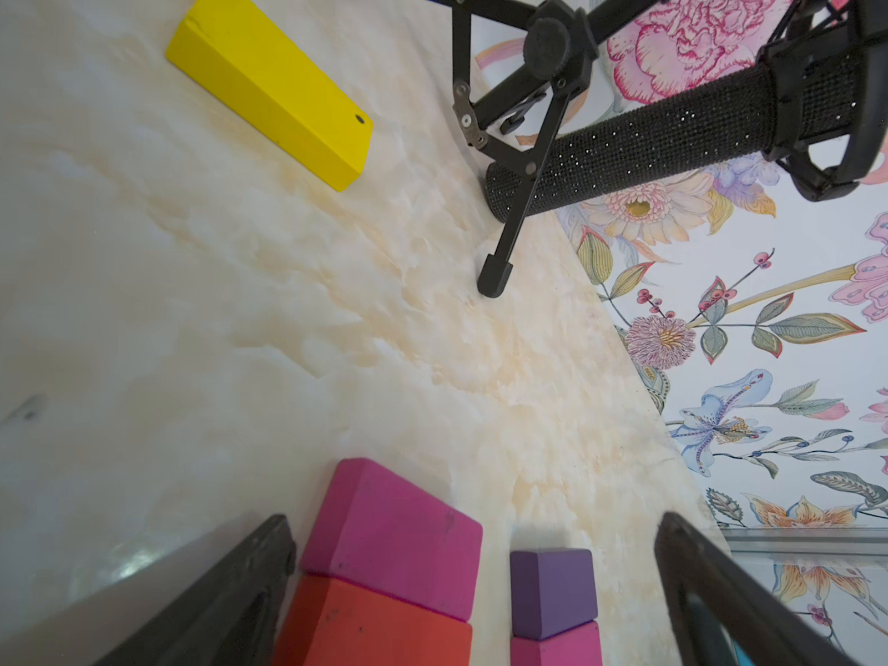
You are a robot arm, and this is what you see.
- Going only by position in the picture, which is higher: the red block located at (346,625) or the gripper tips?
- the gripper tips
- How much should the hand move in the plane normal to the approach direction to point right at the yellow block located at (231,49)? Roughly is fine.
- left 7 cm, then up 11 cm
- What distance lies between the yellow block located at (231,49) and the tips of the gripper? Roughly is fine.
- 15 cm
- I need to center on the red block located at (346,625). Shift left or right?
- left
